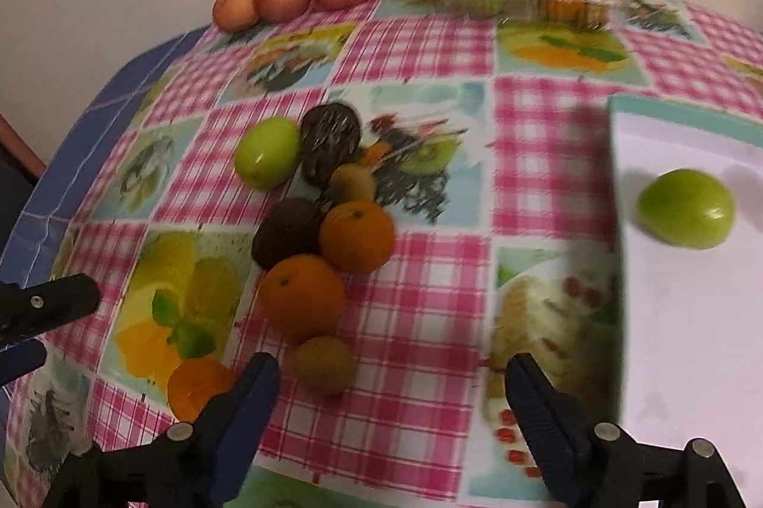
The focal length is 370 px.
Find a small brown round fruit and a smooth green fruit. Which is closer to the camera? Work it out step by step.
Small brown round fruit: at (323, 364), depth ≈ 14.3 cm
Smooth green fruit: at (684, 208), depth ≈ 12.2 cm
Compare the depths: 12.2 < 14.3
Closer: smooth green fruit
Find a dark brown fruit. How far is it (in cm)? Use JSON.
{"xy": [289, 227], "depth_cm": 17.1}
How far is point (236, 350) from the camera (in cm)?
17.6
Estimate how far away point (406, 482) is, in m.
0.131
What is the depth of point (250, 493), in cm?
13.9
